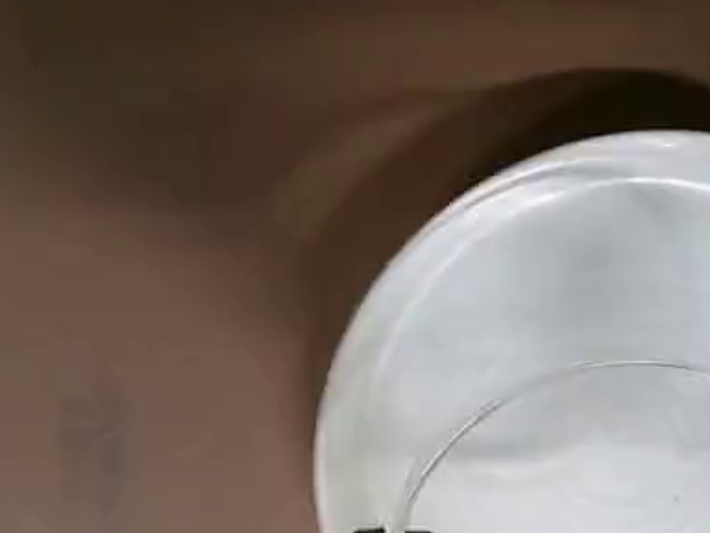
point (x=87, y=156) camera depth	0.21 m.
camera depth of point (x=598, y=411)	0.21 m.
point (x=80, y=265) ↔ point (x=644, y=359) distance	0.16 m.
sensor-to-point (x=518, y=147) distance	0.20 m.
point-to-point distance point (x=342, y=408)–point (x=518, y=147)	0.09 m.
point (x=644, y=359) range from camera	0.20 m.
point (x=80, y=265) distance from viewpoint	0.21 m.
